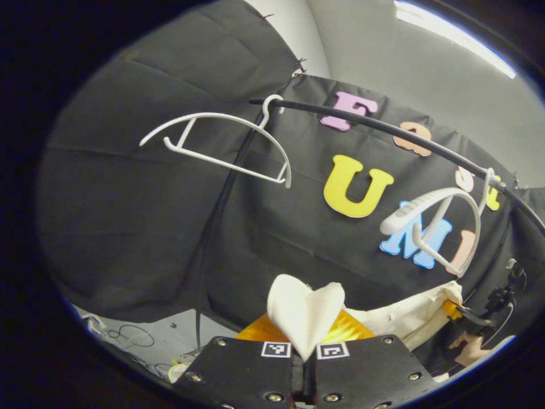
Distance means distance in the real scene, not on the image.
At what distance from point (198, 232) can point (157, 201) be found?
32.9cm

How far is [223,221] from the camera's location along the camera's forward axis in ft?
3.11

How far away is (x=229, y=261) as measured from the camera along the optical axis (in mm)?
918

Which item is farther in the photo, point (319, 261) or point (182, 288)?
point (182, 288)

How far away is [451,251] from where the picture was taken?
22.12 inches

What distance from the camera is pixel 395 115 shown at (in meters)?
0.78

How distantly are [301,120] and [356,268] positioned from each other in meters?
0.92

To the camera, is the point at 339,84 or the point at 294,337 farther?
the point at 339,84

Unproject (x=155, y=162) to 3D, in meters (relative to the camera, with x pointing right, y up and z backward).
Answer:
(-0.495, 0.196, -0.622)

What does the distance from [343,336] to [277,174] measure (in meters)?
0.86

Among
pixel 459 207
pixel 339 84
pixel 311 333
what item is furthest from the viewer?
pixel 339 84

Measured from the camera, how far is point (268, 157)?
2.945 feet

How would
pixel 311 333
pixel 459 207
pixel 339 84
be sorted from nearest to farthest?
1. pixel 311 333
2. pixel 459 207
3. pixel 339 84

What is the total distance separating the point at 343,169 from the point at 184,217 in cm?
82.6

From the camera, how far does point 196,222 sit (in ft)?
2.96

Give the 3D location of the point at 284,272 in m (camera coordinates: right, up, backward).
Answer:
(0.047, -0.378, -0.835)

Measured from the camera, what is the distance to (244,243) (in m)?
0.90

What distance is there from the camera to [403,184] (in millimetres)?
714

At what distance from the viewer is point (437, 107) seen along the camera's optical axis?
51.11 inches

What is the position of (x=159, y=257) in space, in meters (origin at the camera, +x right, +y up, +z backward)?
(-0.588, -0.287, -0.753)

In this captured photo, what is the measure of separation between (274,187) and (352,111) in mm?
688

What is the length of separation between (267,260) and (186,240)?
1.481ft

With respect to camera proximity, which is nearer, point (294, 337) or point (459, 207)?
point (294, 337)
